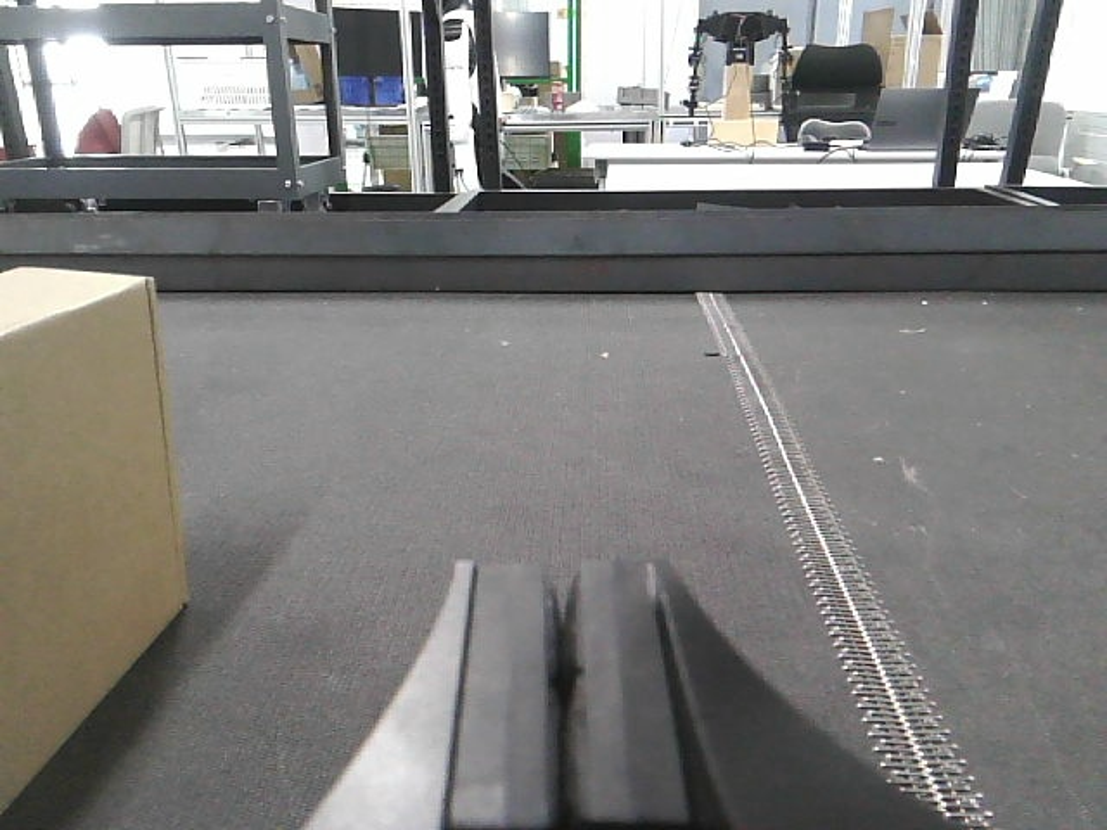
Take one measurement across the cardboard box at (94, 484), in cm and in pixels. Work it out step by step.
Actual size: about 16.7 cm
Endpoints: (94, 274), (94, 708)
Apparent size = 708 - 274 = 434 px
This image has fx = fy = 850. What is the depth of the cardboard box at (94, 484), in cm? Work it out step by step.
Depth = focal length * actual size / apparent size = 850 * 16.7 / 434 = 32.7 cm
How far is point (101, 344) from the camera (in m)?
0.32
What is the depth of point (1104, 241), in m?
0.84
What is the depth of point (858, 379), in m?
0.65
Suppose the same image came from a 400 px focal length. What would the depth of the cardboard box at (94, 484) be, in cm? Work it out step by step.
Depth = focal length * actual size / apparent size = 400 * 16.7 / 434 = 15.4 cm
